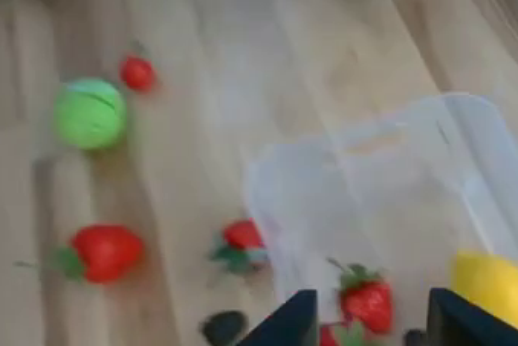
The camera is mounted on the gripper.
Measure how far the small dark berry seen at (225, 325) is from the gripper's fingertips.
I'd put it at 20.3 cm.
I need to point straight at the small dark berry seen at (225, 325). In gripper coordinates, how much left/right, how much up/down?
It's 7.3 cm left and 10.3 cm down in the gripper's frame.
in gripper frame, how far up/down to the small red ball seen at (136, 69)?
In the gripper's own frame, the vertical correction needed to align with the small red ball seen at (136, 69) is 3.5 cm up.
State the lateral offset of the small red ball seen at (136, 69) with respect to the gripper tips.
My estimate is 16.0 cm left.
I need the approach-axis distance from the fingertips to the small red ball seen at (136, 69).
About 30.1 cm.
